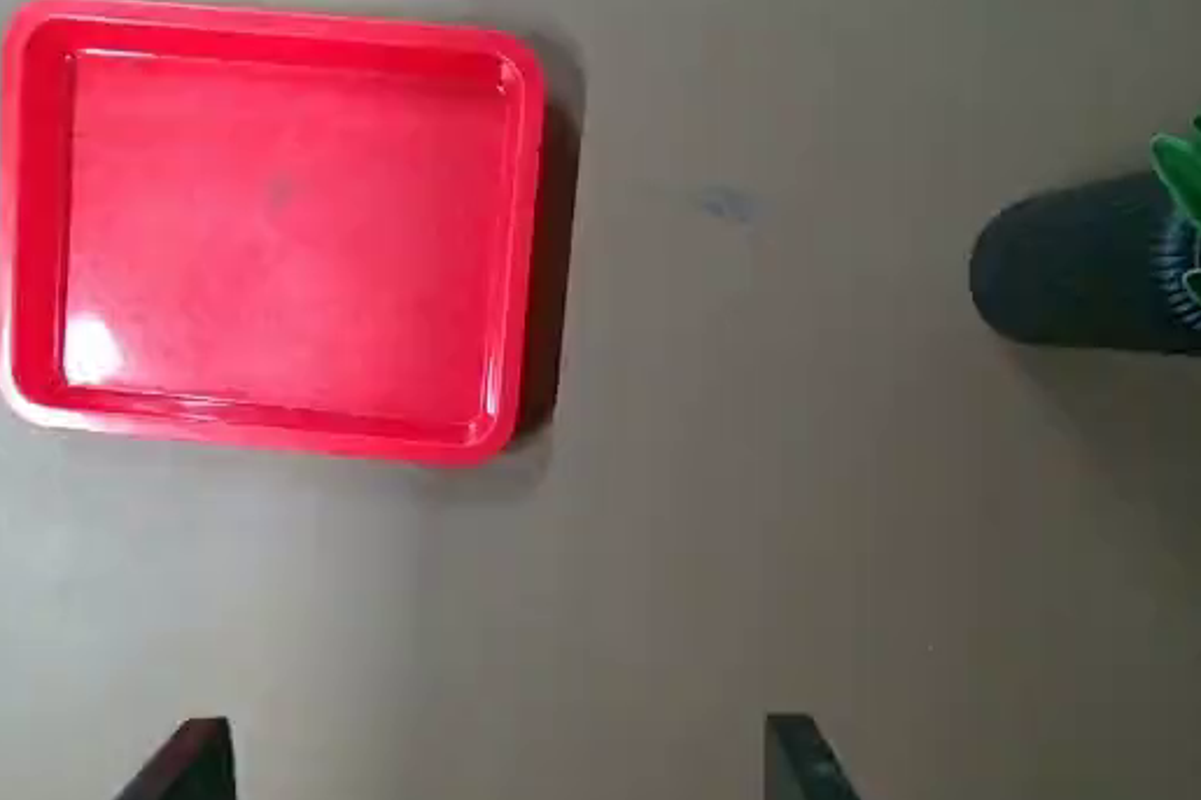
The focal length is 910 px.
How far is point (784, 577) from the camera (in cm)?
59.6
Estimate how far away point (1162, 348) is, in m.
0.42
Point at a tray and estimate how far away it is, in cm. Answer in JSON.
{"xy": [264, 211], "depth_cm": 57.8}
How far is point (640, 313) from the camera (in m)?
0.58
